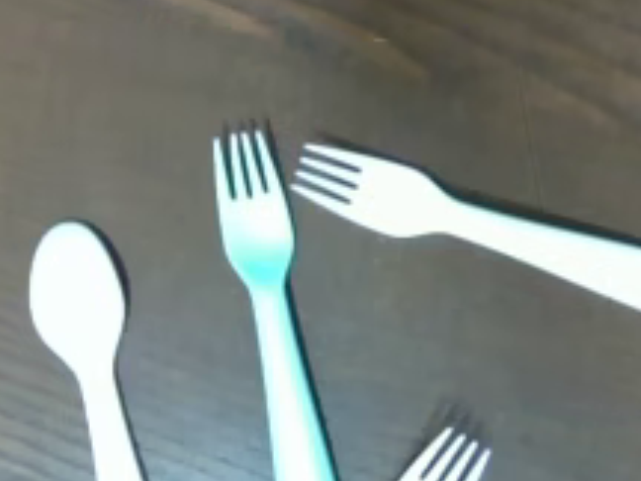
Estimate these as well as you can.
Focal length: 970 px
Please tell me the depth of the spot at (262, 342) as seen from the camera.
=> around 0.356 m
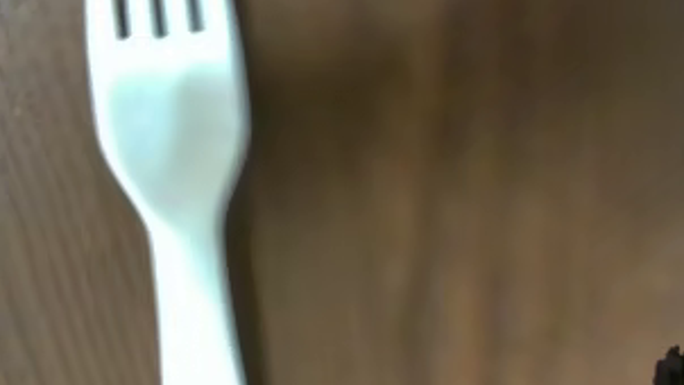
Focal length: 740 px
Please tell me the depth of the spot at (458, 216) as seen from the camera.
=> around 0.161 m
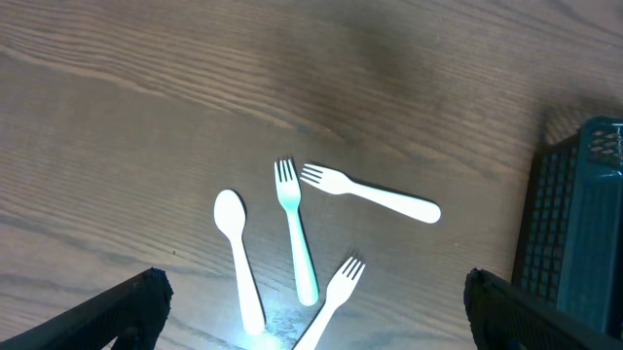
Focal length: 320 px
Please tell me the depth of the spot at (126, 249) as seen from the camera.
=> around 0.354 m
